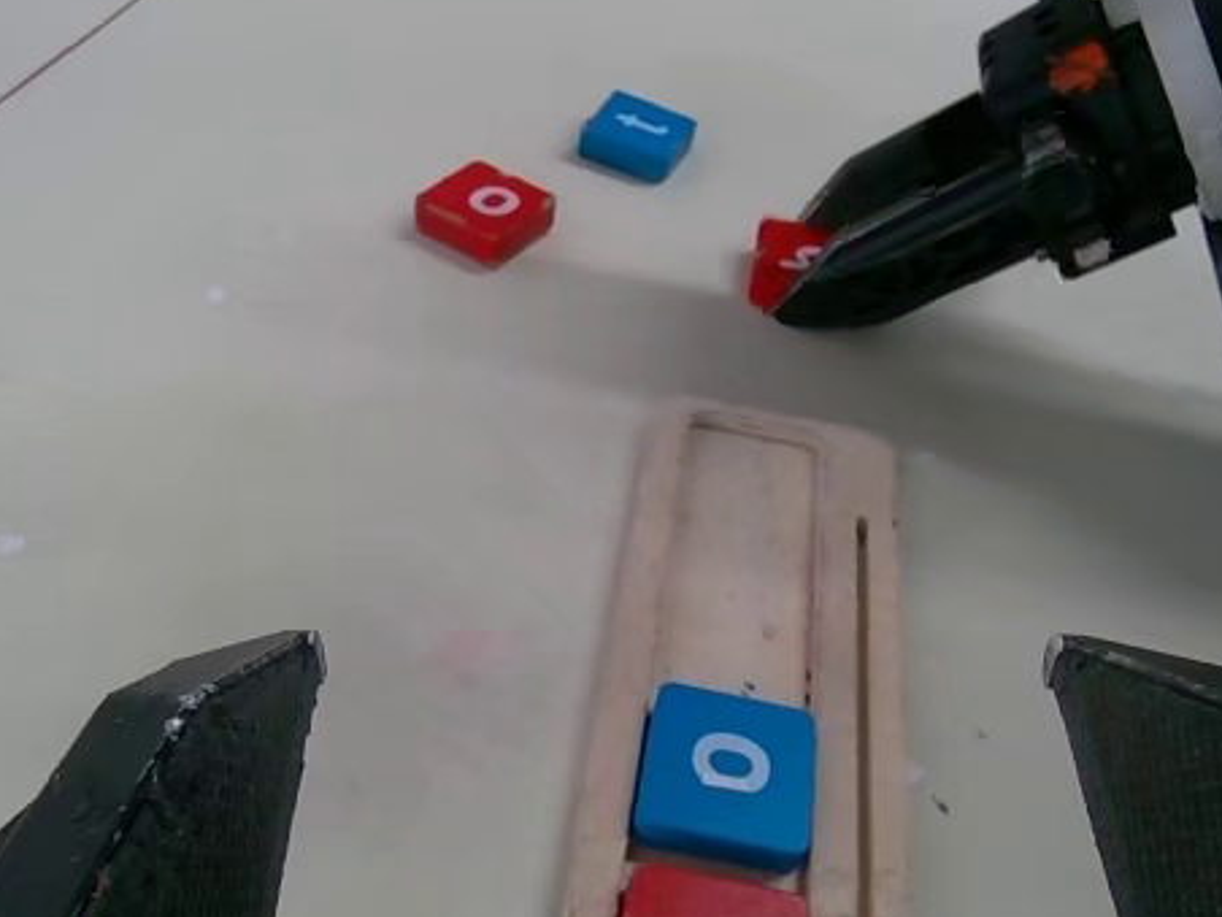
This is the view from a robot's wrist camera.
(1) Between the wooden tray at 755,588 and the blue block at 731,764, which is tinier in actual size?
Solution: the blue block
(2) To land on the blue block at 731,764, should the wooden tray at 755,588 move up or down on screen?
Solution: down
